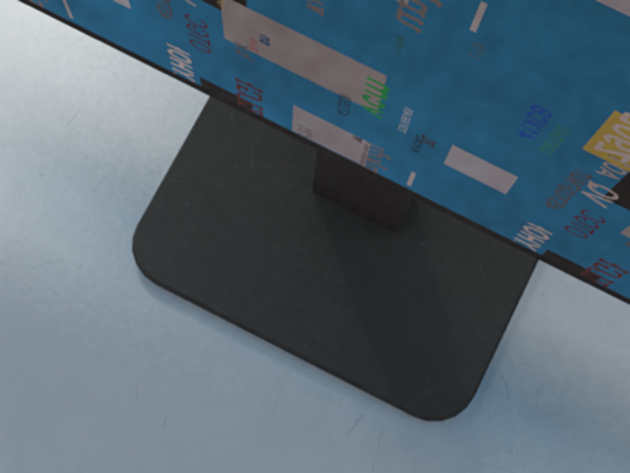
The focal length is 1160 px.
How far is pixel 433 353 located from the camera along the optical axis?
666 millimetres

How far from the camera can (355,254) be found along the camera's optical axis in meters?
0.68

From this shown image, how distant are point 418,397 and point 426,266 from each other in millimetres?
77

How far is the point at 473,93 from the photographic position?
41.8cm

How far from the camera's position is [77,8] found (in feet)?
1.80

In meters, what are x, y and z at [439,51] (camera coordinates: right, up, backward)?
(0.043, 0.064, -0.400)

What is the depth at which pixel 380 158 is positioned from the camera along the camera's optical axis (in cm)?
53.5

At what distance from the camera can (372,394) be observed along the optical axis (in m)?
0.66

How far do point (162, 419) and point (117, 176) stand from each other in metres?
0.15

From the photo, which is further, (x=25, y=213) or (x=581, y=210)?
(x=25, y=213)

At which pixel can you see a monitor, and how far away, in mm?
(410, 119), 472 mm

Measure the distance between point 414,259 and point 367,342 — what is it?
2.22 inches

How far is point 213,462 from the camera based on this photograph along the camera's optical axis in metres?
0.66

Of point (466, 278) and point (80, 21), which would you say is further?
point (466, 278)

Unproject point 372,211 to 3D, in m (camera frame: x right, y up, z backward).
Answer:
(0.033, 0.014, -0.662)

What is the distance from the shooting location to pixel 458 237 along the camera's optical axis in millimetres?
683

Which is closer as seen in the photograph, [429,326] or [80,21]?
[80,21]

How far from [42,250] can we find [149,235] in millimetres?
65
